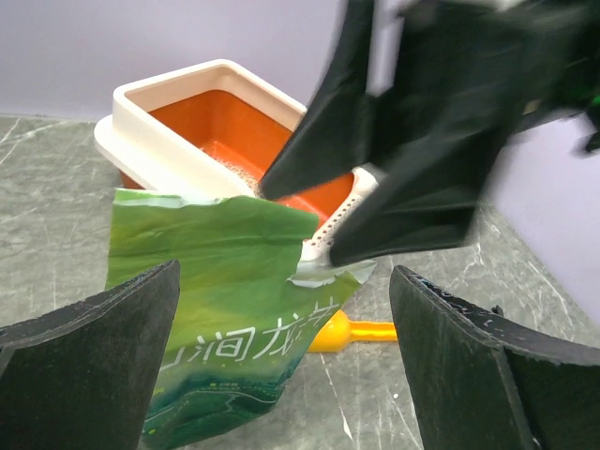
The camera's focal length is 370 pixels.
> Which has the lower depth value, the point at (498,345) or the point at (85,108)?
the point at (498,345)
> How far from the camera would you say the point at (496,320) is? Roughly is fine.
9 centimetres
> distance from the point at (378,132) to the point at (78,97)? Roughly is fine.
64 centimetres
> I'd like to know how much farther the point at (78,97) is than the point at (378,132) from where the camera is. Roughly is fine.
42 centimetres
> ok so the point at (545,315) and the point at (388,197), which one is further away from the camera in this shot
the point at (545,315)
